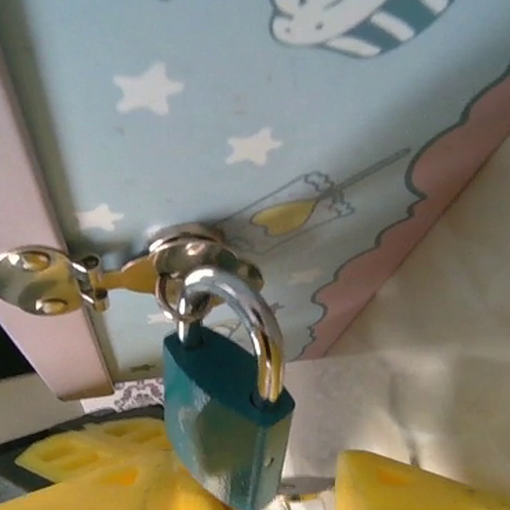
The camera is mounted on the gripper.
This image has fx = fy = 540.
If the padlock at (225, 425) tows the hasp at (42, 280) behind it, which way is the pair heading in the image, right or left? Answer in JSON.
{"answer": "right"}
Suppose a straight sweep across the picture passes the padlock at (225, 425) and then the hasp at (42, 280). Does it end on the left or right side? Answer in JSON.
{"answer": "left"}
